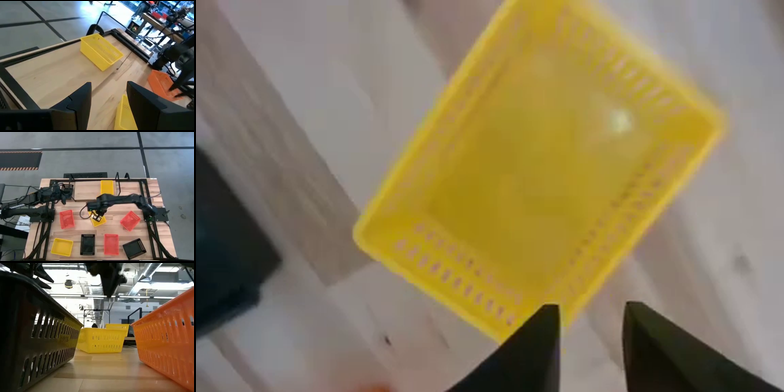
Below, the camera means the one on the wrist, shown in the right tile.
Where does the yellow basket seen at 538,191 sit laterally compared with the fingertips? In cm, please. 1.8 centimetres to the left
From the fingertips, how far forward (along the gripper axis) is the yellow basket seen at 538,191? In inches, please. 6.0 inches
